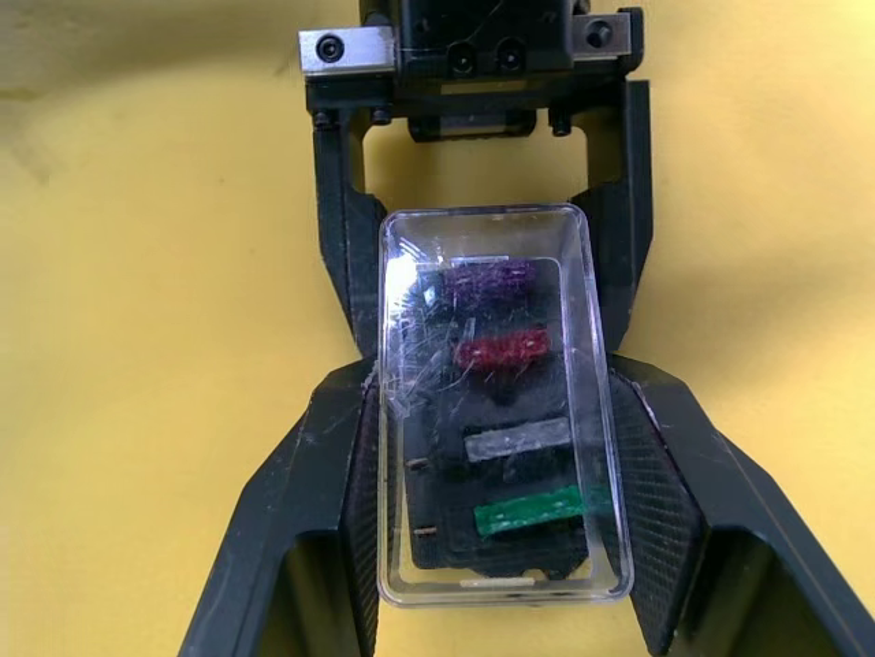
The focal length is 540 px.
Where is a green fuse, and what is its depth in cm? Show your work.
Location: (544, 507)
Edges: (475, 523), (581, 499)
Apparent size = √((581 - 475)² + (523 - 499)²) = 109 px
Real size ≈ 1.8 cm
Distance from the camera = focal length · real size / apparent size = 540 · 1.8 / 109 = 8.9 cm
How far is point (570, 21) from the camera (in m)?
0.102
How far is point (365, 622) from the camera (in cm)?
6.9
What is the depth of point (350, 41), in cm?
11.5
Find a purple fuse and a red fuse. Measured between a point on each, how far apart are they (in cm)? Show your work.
Purple fuse: at (475, 284), depth ≈ 10.0 cm
Red fuse: at (517, 349), depth ≈ 9.5 cm
Gap in the image plane ≈ 1.4 cm
Depth gap = 10.0 - 9.5 = 0.5 cm
Distance = √(gap in the image plane² + depth gap²) = √(1.4² + 0.5²) = 1.5 cm
